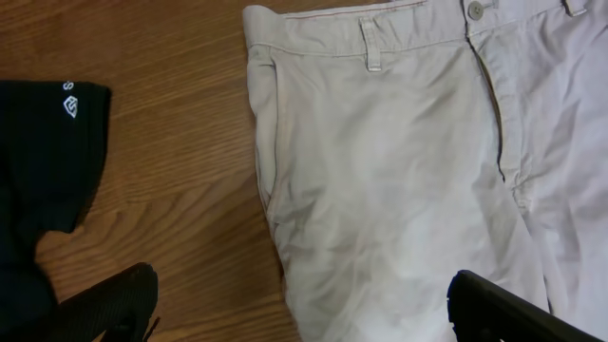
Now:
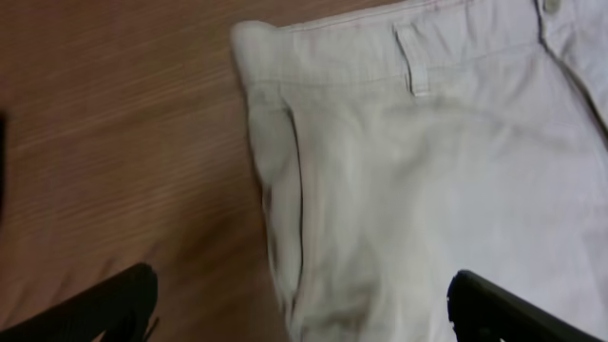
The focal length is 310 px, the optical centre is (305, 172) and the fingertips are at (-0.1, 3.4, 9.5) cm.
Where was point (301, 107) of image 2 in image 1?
[283, 66]
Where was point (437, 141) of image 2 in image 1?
[378, 103]
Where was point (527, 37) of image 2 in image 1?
[457, 35]
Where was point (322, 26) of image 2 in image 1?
[310, 16]
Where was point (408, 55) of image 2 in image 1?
[367, 40]
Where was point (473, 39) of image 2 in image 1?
[417, 33]
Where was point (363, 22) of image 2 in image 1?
[340, 16]
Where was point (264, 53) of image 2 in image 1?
[262, 26]
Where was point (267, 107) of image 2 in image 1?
[259, 62]
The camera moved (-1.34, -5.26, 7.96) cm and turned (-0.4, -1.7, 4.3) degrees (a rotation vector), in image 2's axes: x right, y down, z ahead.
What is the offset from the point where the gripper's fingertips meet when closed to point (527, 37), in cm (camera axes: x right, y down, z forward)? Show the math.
Match in image 1: (457, 35)
Lens distortion: small
Without the rotation = (457, 35) rotated by (0.4, 1.7, -4.3) degrees = (458, 19)
Parallax in x = 458 - 527 = -69 px
Pixels from centre = 458 - 305 = 153 px
Depth = (focal length * move right - pixels from centre * move ahead) / parallax = (310 * (-1.34) - 153 * 7.96) / (-69) = (-415.4 - 1217.88) / (-69) = -1633.28 / (-69) = 23.7 cm
Right of the camera: about 17.3 cm
Down from the camera: about -10.5 cm
From the fingertips = (right, down, depth) - fingertips = (17.3, -10.5, 23.7) - (-0.1, 3.4, 9.5) = (17.4, -13.9, 14.2) cm
Between the fingers? no
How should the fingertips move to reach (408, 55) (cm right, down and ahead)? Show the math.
Match in image 1: (367, 40)
Lens distortion: small
Without the rotation = (367, 40) rotated by (0.4, 1.7, -4.3) degrees = (367, 32)
Parallax in x = 367 - 408 = -41 px
Pixels from centre = 367 - 305 = 62 px
Depth = (focal length * move right - pixels from centre * move ahead) / parallax = (310 * (-1.34) - 62 * 7.96) / (-41) = (-415.4 - 493.52) / (-41) = -908.92 / (-41) = 22.2 cm
Right of the camera = (x - centre x) * depth / focal length = (408 - 305) * 22.2 / 310 = 7.4 cm
Down from the camera = (y - centre y) * depth / focal length = (55 - 172) * 22.2 / 310 = -8.4 cm
From the fingertips = (right, down, depth) - fingertips = (7.4, -8.4, 22.2) - (-0.1, 3.4, 9.5) = (7.5, -11.8, 12.7) cm
Between the fingers? no
